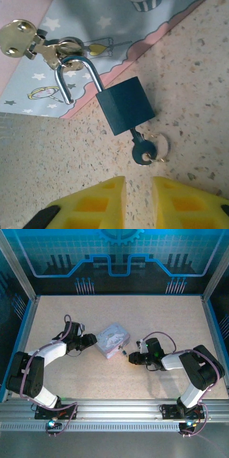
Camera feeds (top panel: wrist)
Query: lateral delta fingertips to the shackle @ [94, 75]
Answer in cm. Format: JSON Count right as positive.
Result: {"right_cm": -2.4}
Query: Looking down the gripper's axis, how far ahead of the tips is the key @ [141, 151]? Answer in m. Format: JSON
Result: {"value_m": 0.015}
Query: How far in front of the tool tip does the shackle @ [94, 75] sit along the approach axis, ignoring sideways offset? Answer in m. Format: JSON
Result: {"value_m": 0.029}
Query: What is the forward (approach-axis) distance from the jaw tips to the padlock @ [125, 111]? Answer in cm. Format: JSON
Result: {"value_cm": 1.8}
